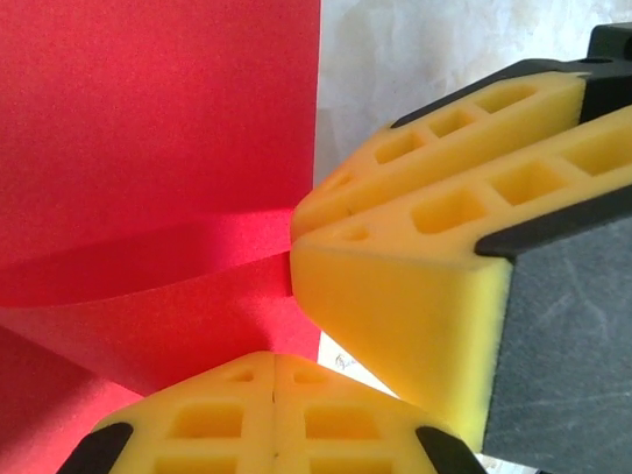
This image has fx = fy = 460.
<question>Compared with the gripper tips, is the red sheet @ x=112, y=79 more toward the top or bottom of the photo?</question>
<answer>top</answer>
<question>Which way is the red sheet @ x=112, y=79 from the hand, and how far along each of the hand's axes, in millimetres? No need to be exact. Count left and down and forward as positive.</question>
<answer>[+31, -56, +20]</answer>
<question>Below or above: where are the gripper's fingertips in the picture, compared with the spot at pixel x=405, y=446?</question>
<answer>above</answer>
